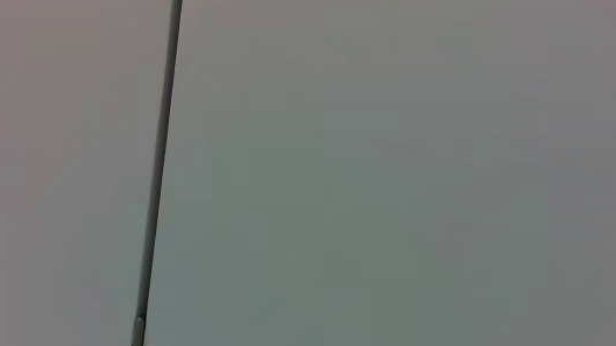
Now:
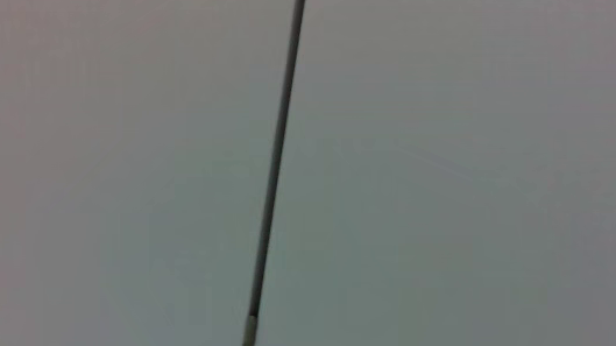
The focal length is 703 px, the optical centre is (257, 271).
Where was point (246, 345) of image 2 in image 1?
out of view
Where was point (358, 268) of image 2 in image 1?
[244, 266]
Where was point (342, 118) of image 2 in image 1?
[224, 115]
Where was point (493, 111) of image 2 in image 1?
[369, 108]
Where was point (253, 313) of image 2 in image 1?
[141, 315]
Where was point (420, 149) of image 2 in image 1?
[301, 146]
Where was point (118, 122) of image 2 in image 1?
out of view
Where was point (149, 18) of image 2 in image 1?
[25, 10]
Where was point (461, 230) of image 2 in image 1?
[342, 227]
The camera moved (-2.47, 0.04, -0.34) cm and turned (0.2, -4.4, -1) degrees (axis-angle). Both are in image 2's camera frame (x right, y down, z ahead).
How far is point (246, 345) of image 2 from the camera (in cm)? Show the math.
In image 1: out of view, so can't triangulate
Depth by eye ≈ 31.0 cm
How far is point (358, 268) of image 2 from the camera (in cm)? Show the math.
In image 1: (244, 266)
Lens distortion: small
With the camera's turn undone = (244, 266) rotated by (-0.2, 4.4, 1) degrees = (298, 269)
Shift in x = 298 - 358 = -60 px
Pixels from centre = 298 - 257 = 41 px
Depth = (focal length · move right - pixels from centre · move ahead) / shift = (703 · (-2.47) - 41 · (-0.34)) / (-60) = (-1736.41 - (-13.94)) / (-60) = -1722.47 / (-60) = 28.7 cm
